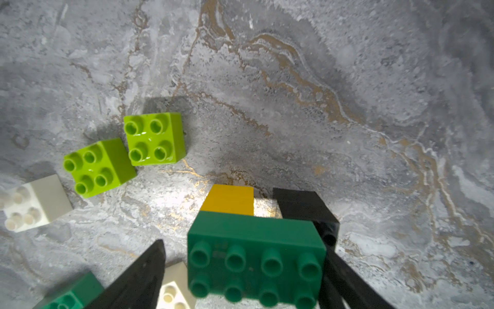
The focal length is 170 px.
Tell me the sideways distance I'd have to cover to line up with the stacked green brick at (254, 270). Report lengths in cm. That's 0.6 cm right.
